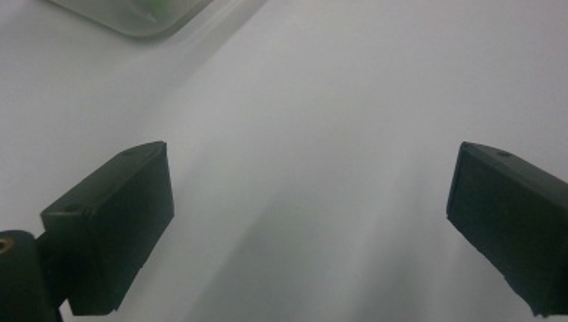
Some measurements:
Q1. depth from camera for the point at (326, 319)
(in inches) No need to be exact. Format: JSON
A1. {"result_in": 4}

Q2. Which lies at a shorter distance from the camera: the point at (166, 53) or the point at (334, 128)? Format: JSON
A2. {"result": "point at (334, 128)"}

Q3. Less than 3 in from the camera: is that where the point at (457, 71) is? Format: JSON
A3. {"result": false}

Q4. Can you measure the point at (232, 32) to the point at (90, 246) (inches)? No need to be exact. Format: JSON
A4. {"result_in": 6}

Q5. From where this photo was taken, how far away is the point at (232, 32) (inches)? No need to be exact. Format: JSON
A5. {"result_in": 7}

Q6. If I drew a straight line from the point at (326, 319) to the point at (284, 124), how long would it be (inches)? No need to be exact. Format: JSON
A6. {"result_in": 3}

Q7. Would the point at (284, 124) be more than 4.5 in from the camera in this shot? Format: JSON
A7. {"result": true}

Q8. What is the Euclidean distance between the point at (166, 53) and the point at (457, 71) (inches)? No need to be exact. Format: JSON
A8. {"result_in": 6}

